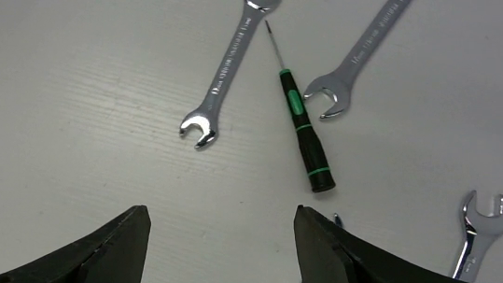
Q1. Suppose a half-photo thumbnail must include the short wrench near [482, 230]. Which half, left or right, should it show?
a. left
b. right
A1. b. right

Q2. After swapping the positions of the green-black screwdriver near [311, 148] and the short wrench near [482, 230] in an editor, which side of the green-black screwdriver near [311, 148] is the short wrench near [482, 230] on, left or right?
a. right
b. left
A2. b. left

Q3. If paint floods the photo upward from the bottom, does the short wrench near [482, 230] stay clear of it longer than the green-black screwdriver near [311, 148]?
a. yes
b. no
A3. b. no

